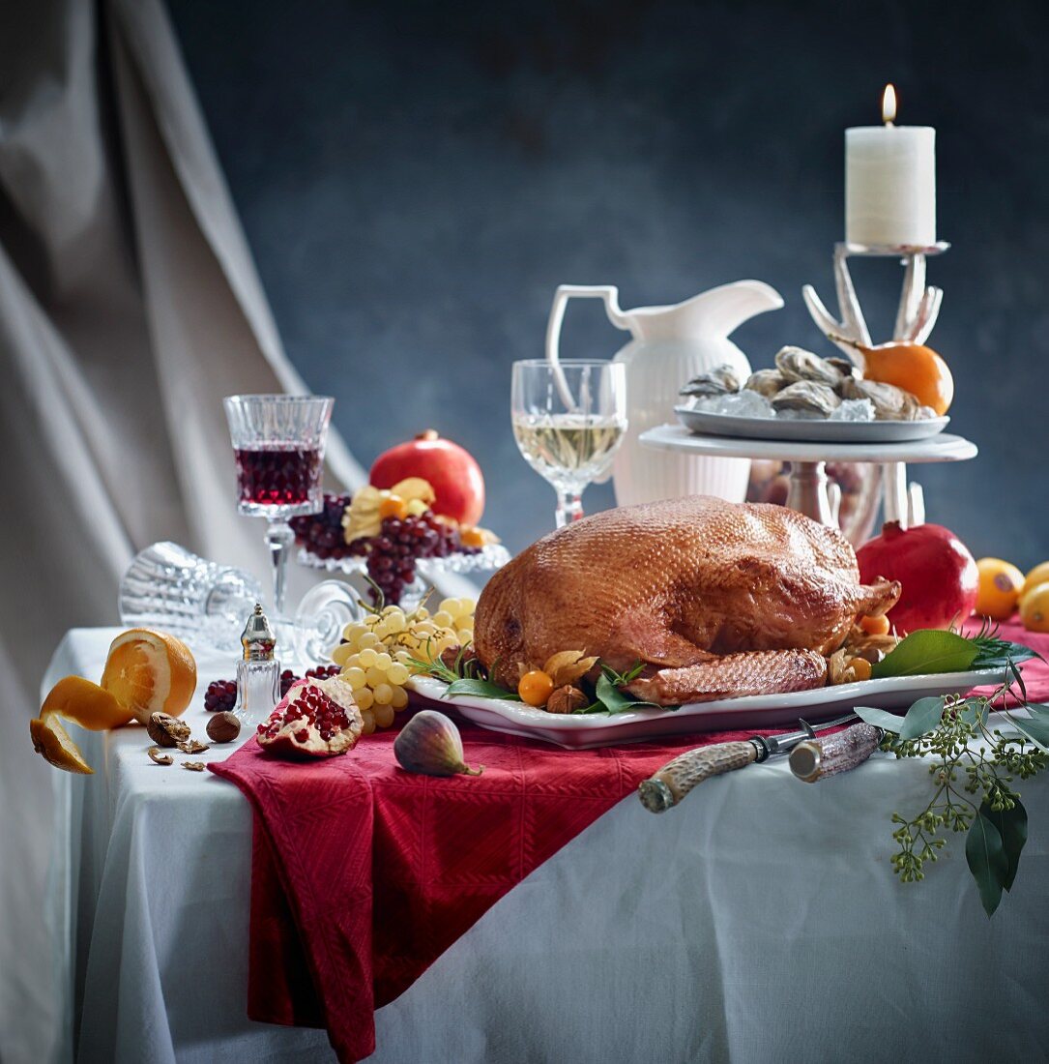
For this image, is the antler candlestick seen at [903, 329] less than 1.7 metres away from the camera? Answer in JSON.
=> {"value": false}
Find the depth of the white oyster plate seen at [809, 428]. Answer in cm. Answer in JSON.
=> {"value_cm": 179.8}
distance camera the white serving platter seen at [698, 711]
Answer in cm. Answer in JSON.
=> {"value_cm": 152.4}
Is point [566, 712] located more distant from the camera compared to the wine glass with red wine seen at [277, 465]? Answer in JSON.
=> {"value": false}
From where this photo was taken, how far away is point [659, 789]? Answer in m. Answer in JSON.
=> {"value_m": 1.419}
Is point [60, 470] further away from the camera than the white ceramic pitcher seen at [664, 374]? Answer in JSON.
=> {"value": true}
